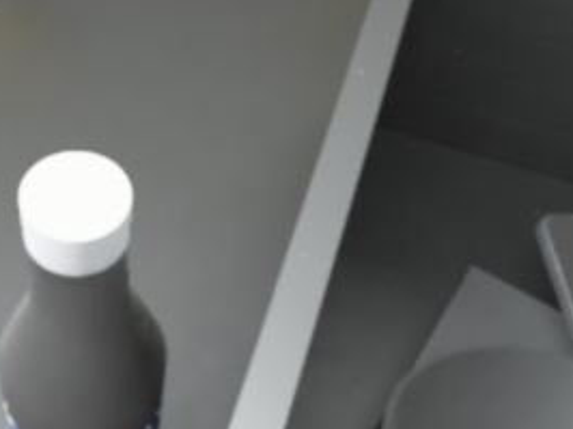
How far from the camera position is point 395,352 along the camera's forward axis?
0.503m

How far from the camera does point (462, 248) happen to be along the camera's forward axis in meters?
0.550

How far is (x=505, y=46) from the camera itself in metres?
0.527

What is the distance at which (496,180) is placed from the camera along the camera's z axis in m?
0.584
